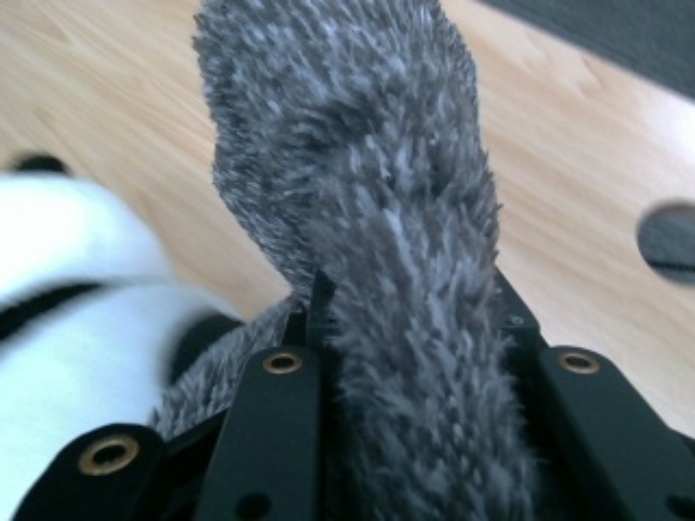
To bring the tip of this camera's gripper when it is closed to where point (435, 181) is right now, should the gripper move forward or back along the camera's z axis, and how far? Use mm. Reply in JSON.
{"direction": "back", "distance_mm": 34}

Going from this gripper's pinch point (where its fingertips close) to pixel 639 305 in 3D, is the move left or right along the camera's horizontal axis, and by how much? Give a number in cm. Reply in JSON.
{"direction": "right", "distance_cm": 13.6}

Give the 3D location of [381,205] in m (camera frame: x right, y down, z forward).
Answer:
(0.006, -0.009, 0.077)

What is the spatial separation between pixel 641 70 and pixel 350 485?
1262 millimetres

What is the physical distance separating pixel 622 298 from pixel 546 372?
19.9 cm

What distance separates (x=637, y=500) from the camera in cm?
4.8

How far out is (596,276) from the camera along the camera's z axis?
0.242 metres

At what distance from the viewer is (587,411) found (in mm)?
62

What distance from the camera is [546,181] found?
26.6 cm

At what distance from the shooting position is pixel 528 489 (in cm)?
6.2

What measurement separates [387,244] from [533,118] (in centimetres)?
24.8

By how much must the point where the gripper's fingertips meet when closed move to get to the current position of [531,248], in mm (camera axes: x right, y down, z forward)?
(87, -13, 141)

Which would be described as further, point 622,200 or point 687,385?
point 622,200

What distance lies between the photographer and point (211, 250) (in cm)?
28.0

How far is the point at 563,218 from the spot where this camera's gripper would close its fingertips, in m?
0.182

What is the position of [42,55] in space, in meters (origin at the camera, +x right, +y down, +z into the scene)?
(-0.230, -0.155, 0.362)

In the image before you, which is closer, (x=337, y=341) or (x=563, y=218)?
(x=337, y=341)

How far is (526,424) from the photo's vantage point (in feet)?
0.231

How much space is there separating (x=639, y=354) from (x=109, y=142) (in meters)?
0.342

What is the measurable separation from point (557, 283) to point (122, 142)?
28.6cm

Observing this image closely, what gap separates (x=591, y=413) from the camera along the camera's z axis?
0.201 ft

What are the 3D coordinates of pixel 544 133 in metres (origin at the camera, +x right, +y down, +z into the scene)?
(0.118, -0.076, 0.277)

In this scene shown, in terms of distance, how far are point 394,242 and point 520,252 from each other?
0.198 m

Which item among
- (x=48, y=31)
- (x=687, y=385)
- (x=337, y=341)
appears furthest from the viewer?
(x=48, y=31)

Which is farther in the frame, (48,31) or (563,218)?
(48,31)

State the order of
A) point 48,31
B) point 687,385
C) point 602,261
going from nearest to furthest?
point 687,385, point 602,261, point 48,31

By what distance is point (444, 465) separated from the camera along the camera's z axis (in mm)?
62
